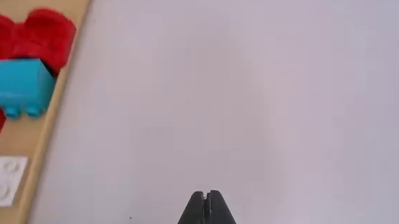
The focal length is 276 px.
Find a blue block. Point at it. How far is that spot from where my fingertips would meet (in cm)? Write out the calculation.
Where the fingertips would meet: at (204, 206), depth ≈ 9.5 cm
Blue block: at (22, 86), depth ≈ 20.0 cm
Forward = object depth - fingertip depth = 20.0 - 9.5 = 10.5 cm
Right of the fingertips ≈ -13.2 cm
Down from the fingertips ≈ -5.0 cm
Total distance = √(forward² + right² + down²) = √(10.5² + (-13.2)² + (-5.0)²) = 17.6 cm
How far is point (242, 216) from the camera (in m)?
0.18
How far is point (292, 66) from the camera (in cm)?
24.7
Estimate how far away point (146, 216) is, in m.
0.18
